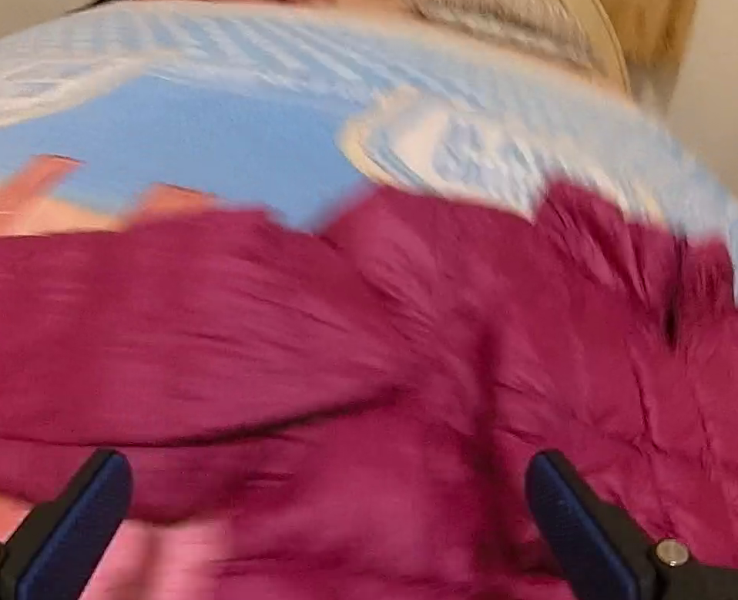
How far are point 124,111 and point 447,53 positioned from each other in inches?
26.14

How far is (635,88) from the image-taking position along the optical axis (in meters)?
1.51

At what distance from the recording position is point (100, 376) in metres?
0.15

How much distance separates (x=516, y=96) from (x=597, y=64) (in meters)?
0.81

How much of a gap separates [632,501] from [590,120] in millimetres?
699

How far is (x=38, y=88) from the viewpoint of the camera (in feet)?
1.37

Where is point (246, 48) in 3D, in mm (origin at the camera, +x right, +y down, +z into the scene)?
(-173, -375, 608)

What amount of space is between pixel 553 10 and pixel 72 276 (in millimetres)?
1538

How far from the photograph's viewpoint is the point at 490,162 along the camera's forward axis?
0.42 m

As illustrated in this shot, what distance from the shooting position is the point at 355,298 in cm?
19.7

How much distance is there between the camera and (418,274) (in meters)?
0.22

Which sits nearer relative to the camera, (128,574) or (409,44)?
(128,574)

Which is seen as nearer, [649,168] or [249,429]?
[249,429]

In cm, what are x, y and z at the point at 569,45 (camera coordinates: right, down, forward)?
(61.9, -76.2, 117.3)

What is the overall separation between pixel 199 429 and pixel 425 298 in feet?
0.39

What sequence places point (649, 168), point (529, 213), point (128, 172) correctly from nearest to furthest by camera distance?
point (128, 172)
point (529, 213)
point (649, 168)

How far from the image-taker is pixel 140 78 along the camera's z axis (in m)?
0.46

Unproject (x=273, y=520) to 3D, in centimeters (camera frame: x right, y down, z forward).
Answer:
(-2.7, 6.4, 12.4)

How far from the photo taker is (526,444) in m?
0.17

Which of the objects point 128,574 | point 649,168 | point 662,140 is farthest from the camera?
point 662,140

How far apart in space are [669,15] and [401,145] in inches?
65.28

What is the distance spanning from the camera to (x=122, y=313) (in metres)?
0.17

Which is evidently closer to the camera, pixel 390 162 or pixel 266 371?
pixel 266 371
